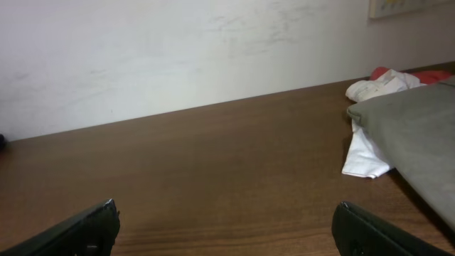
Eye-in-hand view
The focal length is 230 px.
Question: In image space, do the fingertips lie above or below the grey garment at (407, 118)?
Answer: In the frame, the fingertips are below the grey garment at (407, 118).

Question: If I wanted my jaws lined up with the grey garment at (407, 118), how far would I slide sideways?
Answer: 279 millimeters to the right, roughly.

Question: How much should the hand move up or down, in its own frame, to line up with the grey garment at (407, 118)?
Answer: It's 63 millimeters down in the gripper's frame.

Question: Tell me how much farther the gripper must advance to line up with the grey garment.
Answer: Close to 258 millimeters.

